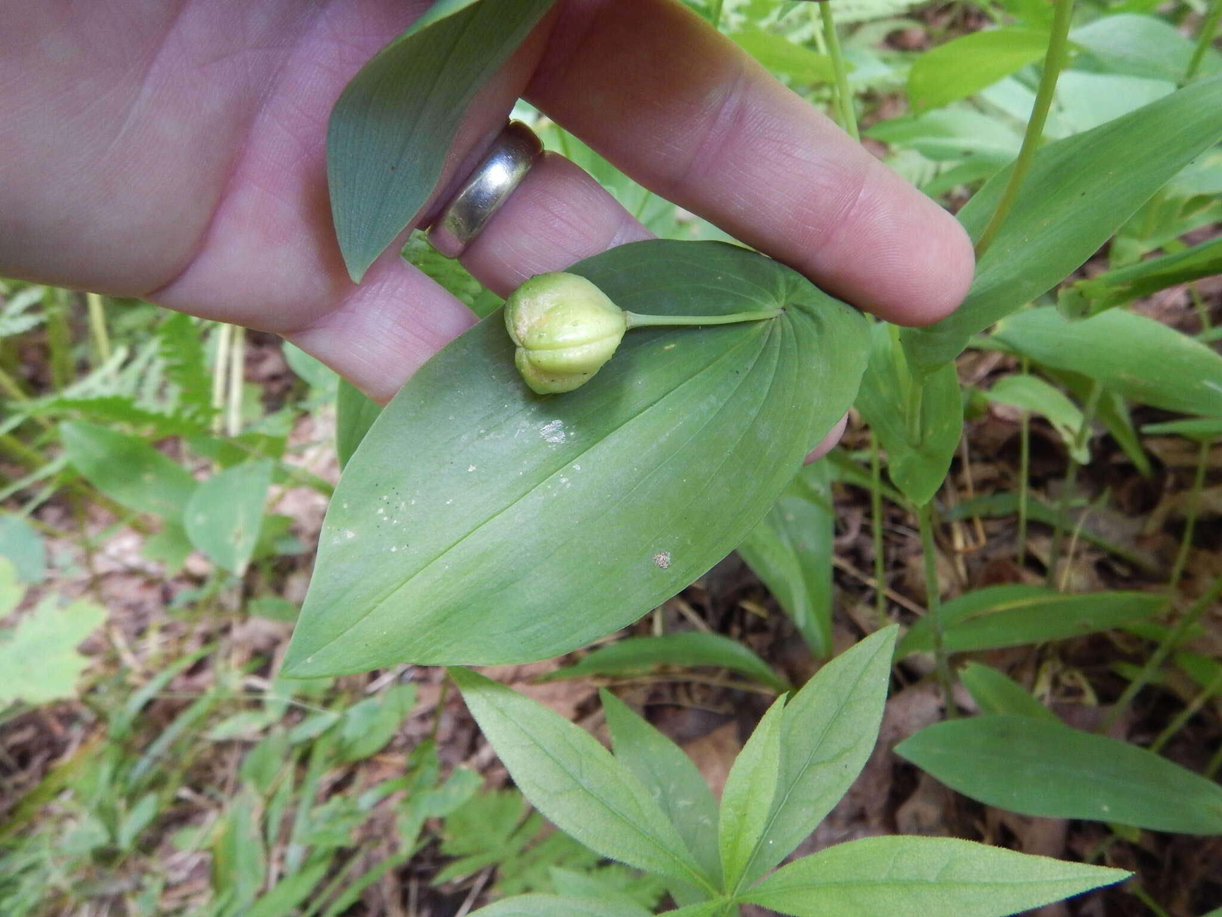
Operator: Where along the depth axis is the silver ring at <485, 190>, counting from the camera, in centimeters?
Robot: ~15.5 cm
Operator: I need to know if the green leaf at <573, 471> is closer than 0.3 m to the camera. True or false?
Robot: true
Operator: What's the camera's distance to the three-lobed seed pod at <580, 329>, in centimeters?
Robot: ~12.2 cm
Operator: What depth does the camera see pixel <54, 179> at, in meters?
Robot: ~0.139 m
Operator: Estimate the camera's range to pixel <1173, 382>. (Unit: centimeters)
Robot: ~15.1 cm
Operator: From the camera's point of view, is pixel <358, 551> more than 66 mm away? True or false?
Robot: true
